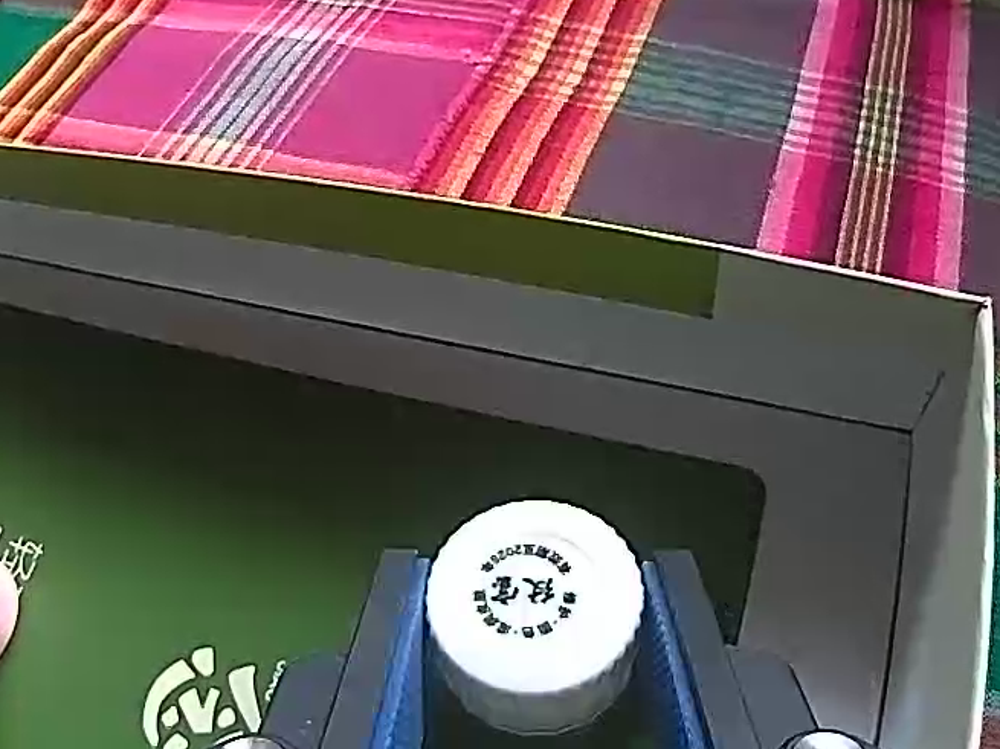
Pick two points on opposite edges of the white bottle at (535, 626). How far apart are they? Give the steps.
Physical span: about 3.0 cm
Endpoints: (535, 499), (535, 734)
Span in the image = 734 - 499 = 235 px
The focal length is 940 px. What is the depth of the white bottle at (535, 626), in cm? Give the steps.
Depth = focal length * physical span / span in the image = 940 * 3.0 / 235 = 12.0 cm
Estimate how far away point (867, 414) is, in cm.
13.6
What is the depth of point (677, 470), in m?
0.140
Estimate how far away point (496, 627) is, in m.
0.110
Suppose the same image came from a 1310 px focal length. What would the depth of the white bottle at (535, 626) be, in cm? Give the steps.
Depth = focal length * physical span / span in the image = 1310 * 3.0 / 235 = 16.7 cm
